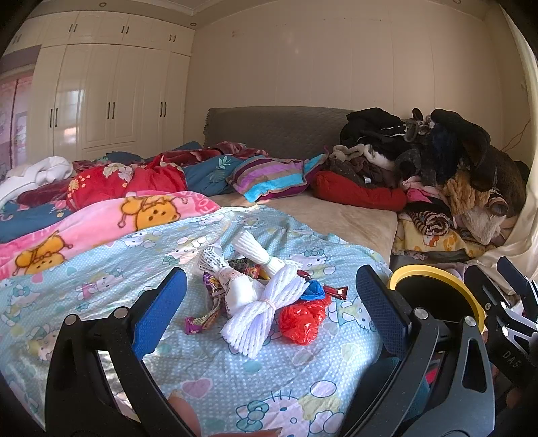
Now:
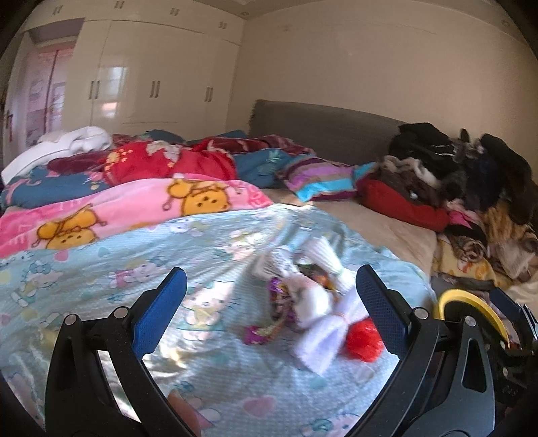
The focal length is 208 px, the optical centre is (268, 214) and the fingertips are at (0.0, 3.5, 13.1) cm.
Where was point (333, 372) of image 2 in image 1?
[268, 356]
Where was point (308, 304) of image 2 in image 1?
[234, 293]
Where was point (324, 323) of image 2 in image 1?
[248, 309]
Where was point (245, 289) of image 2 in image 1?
[189, 287]
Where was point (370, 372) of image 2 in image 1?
[308, 355]
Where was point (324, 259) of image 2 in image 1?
[250, 251]
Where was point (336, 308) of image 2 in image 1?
[262, 295]
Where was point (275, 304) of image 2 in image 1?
[212, 297]
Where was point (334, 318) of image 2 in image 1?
[258, 303]
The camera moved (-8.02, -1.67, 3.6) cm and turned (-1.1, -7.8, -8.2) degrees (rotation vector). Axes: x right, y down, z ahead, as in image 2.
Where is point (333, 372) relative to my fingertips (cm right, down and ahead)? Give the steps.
In image 1: (268, 356)
Lens distortion: too large to triangulate
Depth: about 20.1 cm
Right of the camera: about 8.5 cm
Down from the camera: about 20.7 cm
From the fingertips = (right, down, depth) - fingertips = (8.5, 20.7, 20.1) - (0.0, 3.5, 13.1) = (8.5, 17.2, 7.0) cm
If I closed now, would that point be between the fingertips? no
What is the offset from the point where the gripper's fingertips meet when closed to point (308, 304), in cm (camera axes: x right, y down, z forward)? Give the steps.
In image 1: (234, 293)
Lens distortion: too large to triangulate
Depth: about 25.5 cm
Right of the camera: about 5.4 cm
Down from the camera: about 12.2 cm
From the fingertips = (right, down, depth) - fingertips = (5.4, 12.2, 25.5) - (0.0, 3.5, 13.1) = (5.4, 8.7, 12.4) cm
If I closed now, would that point be between the fingertips? no
